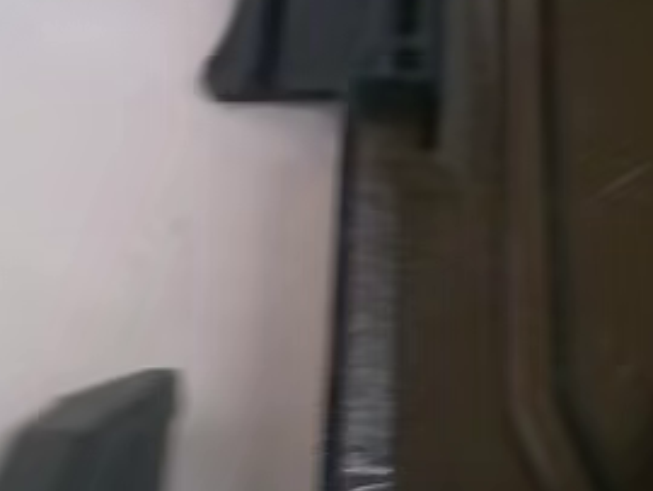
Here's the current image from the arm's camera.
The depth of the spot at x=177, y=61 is 13.1 centimeters.
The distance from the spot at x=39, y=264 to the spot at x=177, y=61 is 3.4 centimeters.
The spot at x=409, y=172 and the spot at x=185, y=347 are 3.4 centimeters apart.
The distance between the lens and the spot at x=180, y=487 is 9.9 centimeters.
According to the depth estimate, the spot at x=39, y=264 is 11.9 centimeters from the camera.
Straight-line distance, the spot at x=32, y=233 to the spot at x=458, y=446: 6.0 centimeters.
